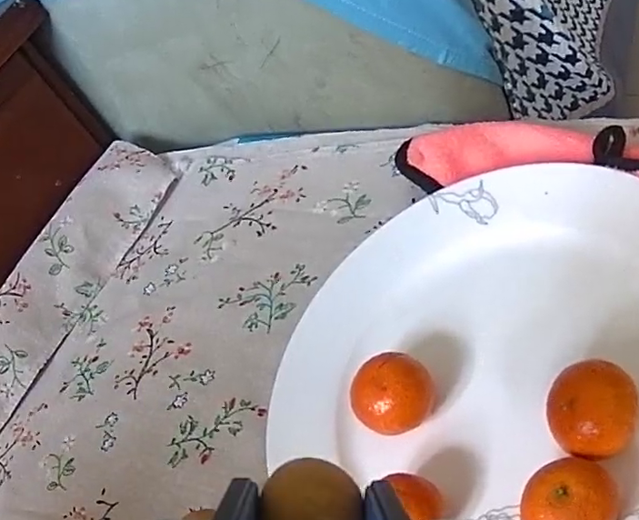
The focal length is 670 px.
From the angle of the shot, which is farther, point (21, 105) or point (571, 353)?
point (21, 105)

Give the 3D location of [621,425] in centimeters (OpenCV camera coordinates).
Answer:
(9.7, 5.1, 19.7)

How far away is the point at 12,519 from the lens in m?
0.344

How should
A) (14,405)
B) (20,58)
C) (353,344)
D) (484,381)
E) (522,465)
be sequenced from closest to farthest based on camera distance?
(522,465)
(484,381)
(353,344)
(14,405)
(20,58)

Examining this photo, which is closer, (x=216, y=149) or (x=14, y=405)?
(x=14, y=405)

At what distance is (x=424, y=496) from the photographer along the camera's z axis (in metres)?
0.221

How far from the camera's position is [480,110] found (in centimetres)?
41.5

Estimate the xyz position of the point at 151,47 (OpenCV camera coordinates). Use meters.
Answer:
(-0.120, -0.156, 0.464)

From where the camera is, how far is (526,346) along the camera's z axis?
261 mm

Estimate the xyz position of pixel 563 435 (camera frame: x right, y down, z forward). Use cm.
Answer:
(8.1, 5.6, 20.8)

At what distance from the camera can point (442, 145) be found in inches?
13.41

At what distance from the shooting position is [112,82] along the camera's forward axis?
20.10 inches

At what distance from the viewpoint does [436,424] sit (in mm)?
260

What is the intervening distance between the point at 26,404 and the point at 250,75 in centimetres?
26.8

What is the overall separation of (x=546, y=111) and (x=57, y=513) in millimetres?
440

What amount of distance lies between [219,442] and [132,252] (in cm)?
20.7

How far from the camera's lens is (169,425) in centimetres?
33.8

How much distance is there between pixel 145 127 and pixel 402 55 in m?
0.245

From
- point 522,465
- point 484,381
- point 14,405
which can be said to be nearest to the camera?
point 522,465

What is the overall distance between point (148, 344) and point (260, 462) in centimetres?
12.8

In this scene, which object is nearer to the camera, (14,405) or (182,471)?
(182,471)

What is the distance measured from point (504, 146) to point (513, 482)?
6.57 inches

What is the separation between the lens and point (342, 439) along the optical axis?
275 mm
